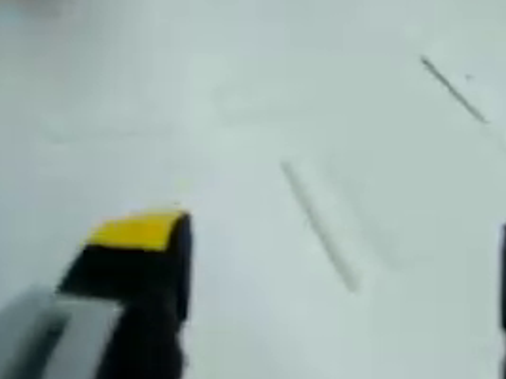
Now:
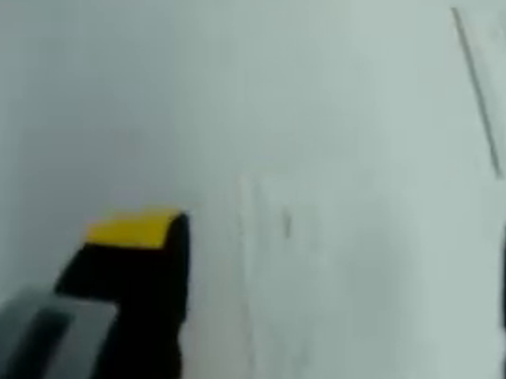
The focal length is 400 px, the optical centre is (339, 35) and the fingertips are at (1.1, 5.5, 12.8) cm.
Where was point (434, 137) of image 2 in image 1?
[286, 268]
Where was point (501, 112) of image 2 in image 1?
[340, 238]
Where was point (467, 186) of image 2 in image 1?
[324, 301]
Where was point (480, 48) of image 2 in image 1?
[312, 190]
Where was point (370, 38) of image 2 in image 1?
[216, 197]
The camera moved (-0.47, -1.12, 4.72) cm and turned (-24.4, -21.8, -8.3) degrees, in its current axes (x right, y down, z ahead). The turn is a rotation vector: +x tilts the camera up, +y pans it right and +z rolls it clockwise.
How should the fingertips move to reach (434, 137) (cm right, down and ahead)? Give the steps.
Same point in image 1: (286, 268)
Lens distortion: too large to triangulate
Estimated depth: about 18.2 cm
Right of the camera: about 4.5 cm
Down from the camera: about 4.9 cm
From the fingertips = (right, down, depth) - fingertips = (4.5, 4.9, 18.2) - (1.1, 5.5, 12.8) = (3.4, -0.6, 5.4) cm
If I closed now, would that point be between the fingertips? no
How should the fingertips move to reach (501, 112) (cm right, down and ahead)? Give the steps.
Same point in image 1: (340, 238)
Lens distortion: too large to triangulate
Estimated depth: about 19.1 cm
Right of the camera: about 8.3 cm
Down from the camera: about 4.0 cm
From the fingertips = (right, down, depth) - fingertips = (8.3, 4.0, 19.1) - (1.1, 5.5, 12.8) = (7.2, -1.5, 6.3) cm
If I closed now, would that point be between the fingertips? no
